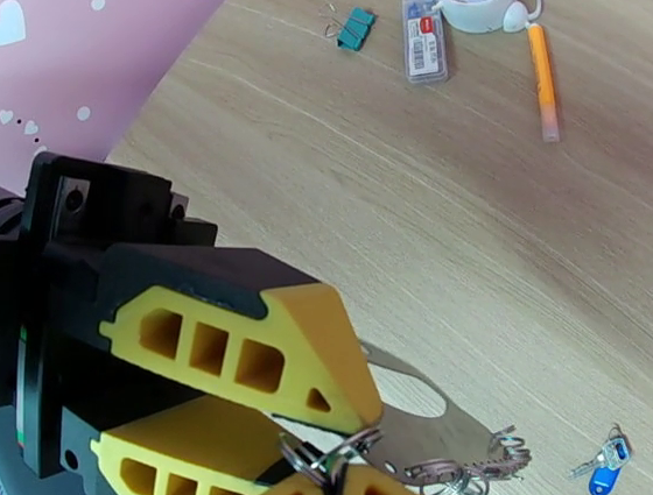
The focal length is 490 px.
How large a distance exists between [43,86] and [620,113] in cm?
73.9

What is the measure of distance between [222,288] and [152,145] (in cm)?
59.8

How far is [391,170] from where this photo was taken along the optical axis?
1.520 ft

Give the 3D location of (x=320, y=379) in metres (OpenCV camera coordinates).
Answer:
(-0.001, 0.026, 0.094)

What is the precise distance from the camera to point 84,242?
0.373 ft

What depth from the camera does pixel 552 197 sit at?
0.39 metres

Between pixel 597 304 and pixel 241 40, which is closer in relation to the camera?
pixel 597 304

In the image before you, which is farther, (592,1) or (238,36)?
(238,36)

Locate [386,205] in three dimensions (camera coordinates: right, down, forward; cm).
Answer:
(5.6, -3.9, 45.6)

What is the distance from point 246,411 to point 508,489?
306 millimetres

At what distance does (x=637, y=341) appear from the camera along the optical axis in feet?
1.07

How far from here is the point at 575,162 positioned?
0.39 m

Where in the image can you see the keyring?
(451, 469)

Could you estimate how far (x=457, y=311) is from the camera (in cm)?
40.0

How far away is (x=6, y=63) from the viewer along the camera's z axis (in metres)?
0.54

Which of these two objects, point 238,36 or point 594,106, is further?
point 238,36

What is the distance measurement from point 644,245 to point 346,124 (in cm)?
31.7

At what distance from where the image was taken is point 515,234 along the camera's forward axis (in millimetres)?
395
